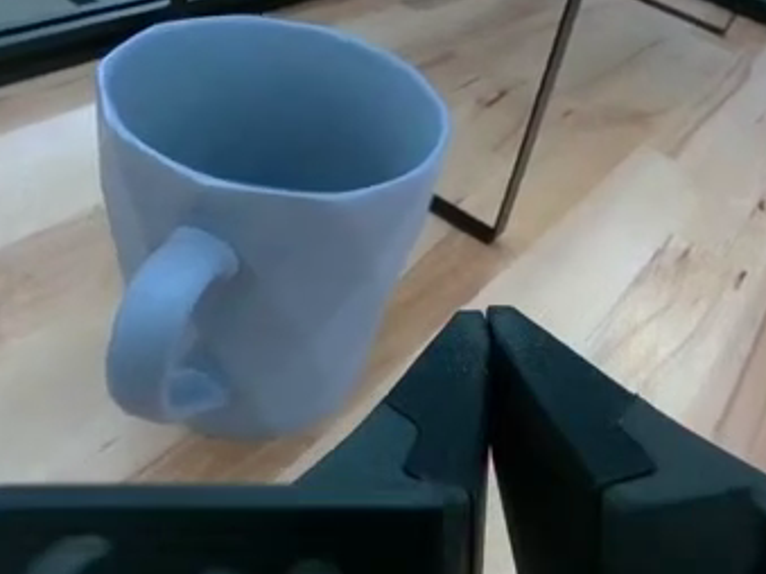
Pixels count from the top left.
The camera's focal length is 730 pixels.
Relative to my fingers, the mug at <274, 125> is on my left.
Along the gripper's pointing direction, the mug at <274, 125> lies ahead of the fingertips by 12.3 cm.
